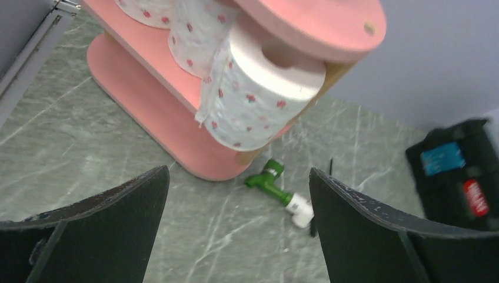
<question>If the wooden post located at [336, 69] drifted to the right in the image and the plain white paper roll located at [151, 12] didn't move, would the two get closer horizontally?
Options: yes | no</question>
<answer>no</answer>
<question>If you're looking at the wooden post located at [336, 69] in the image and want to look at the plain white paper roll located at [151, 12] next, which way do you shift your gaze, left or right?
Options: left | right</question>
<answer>left</answer>
